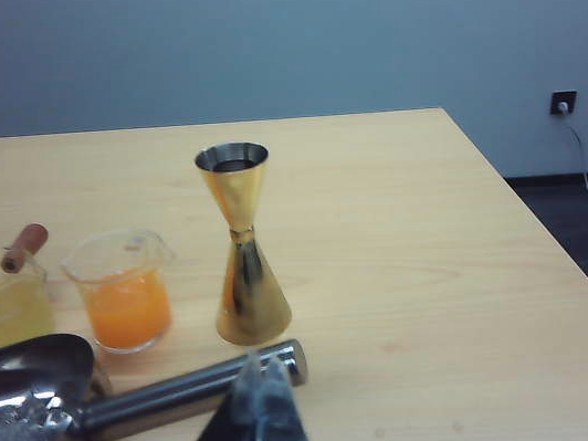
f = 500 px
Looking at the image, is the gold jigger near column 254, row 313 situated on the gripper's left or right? The gold jigger near column 254, row 313? left.
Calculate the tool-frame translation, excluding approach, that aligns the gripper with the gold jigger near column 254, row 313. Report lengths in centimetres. It's 3.2 cm left and 16.7 cm down in the gripper's frame.
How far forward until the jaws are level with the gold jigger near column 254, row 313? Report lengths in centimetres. Roughly 17.1 cm ahead of the tips.
